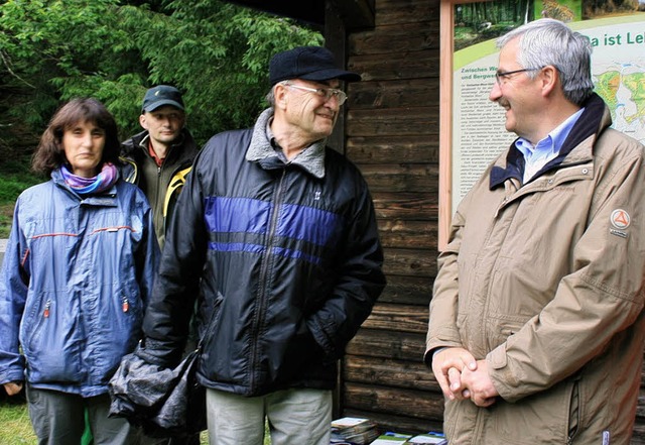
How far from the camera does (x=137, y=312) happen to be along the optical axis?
309cm

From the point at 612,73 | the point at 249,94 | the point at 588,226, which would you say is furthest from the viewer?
the point at 249,94

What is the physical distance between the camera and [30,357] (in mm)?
2990

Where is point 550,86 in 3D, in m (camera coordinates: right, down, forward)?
(0.68, -0.40, 2.24)

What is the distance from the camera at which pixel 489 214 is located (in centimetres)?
234

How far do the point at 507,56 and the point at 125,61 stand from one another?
10.8 meters

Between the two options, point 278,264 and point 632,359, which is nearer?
point 632,359

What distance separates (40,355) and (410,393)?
2204mm

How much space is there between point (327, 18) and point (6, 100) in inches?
538

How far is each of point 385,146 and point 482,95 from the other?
0.78 m

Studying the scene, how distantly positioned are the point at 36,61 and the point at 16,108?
1460 mm

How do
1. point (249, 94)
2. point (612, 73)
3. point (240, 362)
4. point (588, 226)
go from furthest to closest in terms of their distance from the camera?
point (249, 94) > point (612, 73) > point (240, 362) > point (588, 226)

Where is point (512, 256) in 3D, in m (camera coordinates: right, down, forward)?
(0.55, 0.10, 2.16)

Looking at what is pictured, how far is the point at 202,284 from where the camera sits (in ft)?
9.36

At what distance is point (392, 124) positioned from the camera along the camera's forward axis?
4.34 metres

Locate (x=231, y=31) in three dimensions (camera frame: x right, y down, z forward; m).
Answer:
(-1.19, -2.49, 9.85)

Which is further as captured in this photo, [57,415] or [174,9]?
[174,9]

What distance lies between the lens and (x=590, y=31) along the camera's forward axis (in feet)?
11.5

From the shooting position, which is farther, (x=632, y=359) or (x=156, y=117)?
(x=156, y=117)

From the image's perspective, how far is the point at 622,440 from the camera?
2143 mm

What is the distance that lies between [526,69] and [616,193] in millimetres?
466

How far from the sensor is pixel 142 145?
4074 mm

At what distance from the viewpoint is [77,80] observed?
12.0 metres
